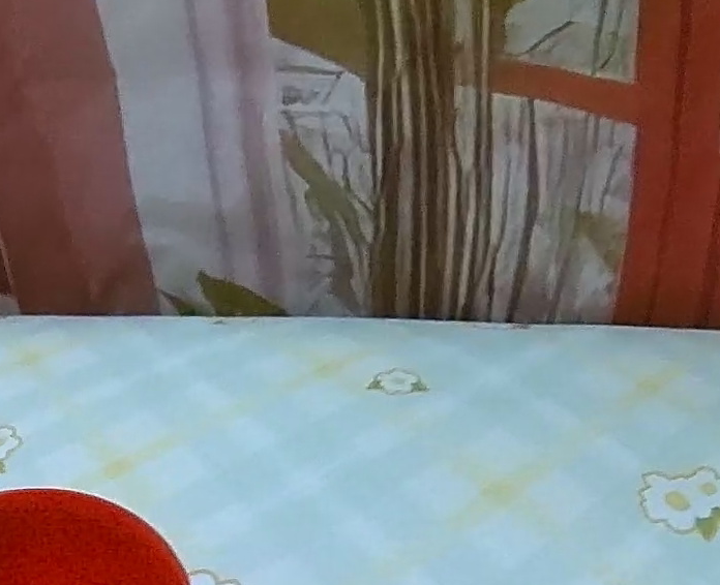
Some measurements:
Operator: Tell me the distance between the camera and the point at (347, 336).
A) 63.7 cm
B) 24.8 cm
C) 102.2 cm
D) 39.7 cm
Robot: D
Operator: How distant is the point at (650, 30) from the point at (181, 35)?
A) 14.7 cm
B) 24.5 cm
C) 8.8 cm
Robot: B
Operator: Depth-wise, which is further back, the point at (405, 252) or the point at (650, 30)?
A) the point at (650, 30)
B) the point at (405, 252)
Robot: B
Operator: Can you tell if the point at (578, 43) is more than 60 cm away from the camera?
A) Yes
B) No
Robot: B
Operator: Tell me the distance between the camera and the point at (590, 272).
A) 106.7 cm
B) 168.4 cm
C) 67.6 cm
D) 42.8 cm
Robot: D
